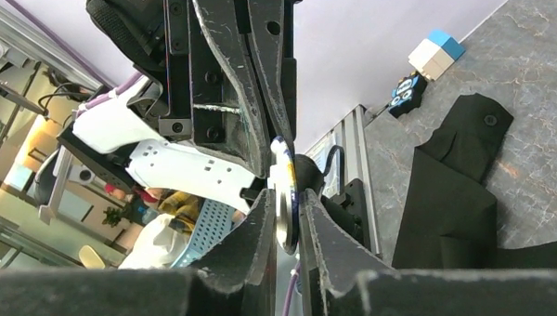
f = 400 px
Estimate the extra distance from the camera to the point at 375,12 compared with the point at 517,41. I need it in meters. 0.170 metres.
What distance separates the point at 276,134 from the camera in meters? 0.158 metres.
Estimate, in the real 3D scene, the distance from the point at 506,20 to the point at 375,12. I need it in meters. 0.200 metres.
depth from camera for the point at 467,238
I need it in meters. 0.334 metres.
